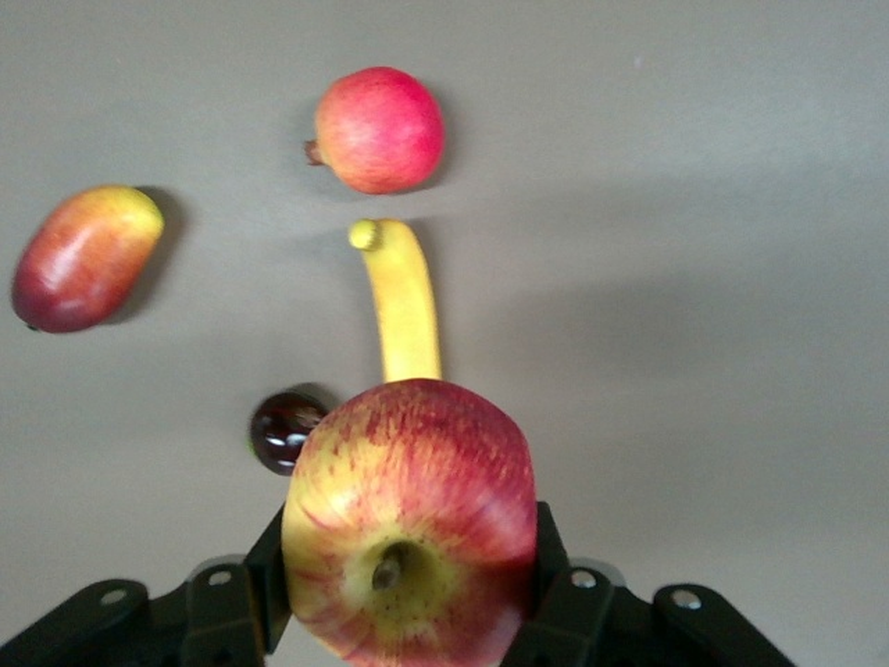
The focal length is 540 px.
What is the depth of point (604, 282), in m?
0.392
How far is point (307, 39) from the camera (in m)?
0.359
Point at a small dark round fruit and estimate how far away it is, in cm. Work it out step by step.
Location: (285, 417)
Edges: (261, 461), (303, 392)
Apparent span = sqrt((303 - 261)^2 + (461 - 392)^2) = 81 px
Actual span: about 5.5 cm
Distance from the camera = focal length * actual span / apparent span = 540 * 5.5 / 81 = 36.7 cm
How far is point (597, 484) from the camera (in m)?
0.428
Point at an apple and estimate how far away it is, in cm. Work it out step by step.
Location: (409, 527)
Edges: (282, 522), (535, 522)
Apparent span = 535 - 282 = 253 px
Actual span: about 6.1 cm
Distance from the camera = focal length * actual span / apparent span = 540 * 6.1 / 253 = 13.0 cm
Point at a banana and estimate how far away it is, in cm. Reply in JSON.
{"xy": [391, 249], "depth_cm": 32.5}
